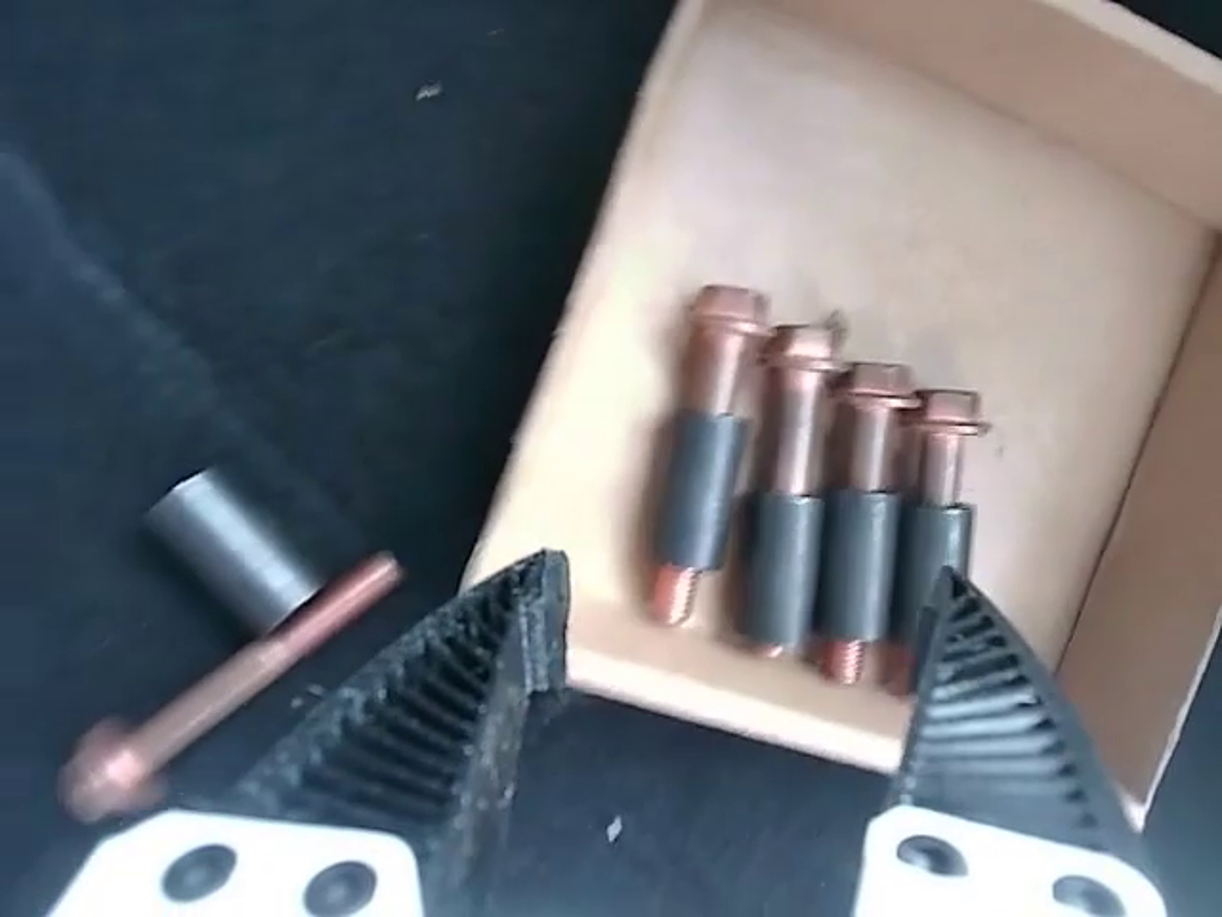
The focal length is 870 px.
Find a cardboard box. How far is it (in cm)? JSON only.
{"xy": [978, 176], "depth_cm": 22.5}
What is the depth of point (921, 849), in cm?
7.6
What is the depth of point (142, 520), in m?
0.198
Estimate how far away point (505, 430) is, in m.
0.211
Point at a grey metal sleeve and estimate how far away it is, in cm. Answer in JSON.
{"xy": [711, 440], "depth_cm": 20.2}
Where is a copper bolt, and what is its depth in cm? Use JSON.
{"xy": [107, 778], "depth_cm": 18.8}
